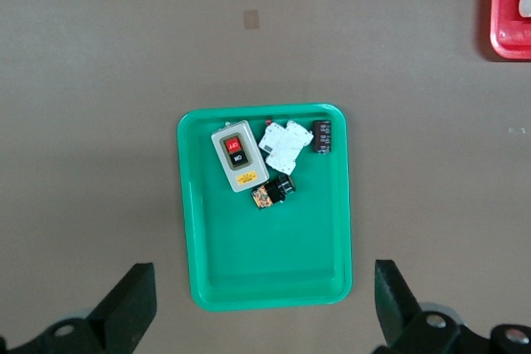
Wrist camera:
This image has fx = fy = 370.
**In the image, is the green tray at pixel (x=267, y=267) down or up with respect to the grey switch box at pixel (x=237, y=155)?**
down

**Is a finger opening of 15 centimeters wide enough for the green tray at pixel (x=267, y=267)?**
no

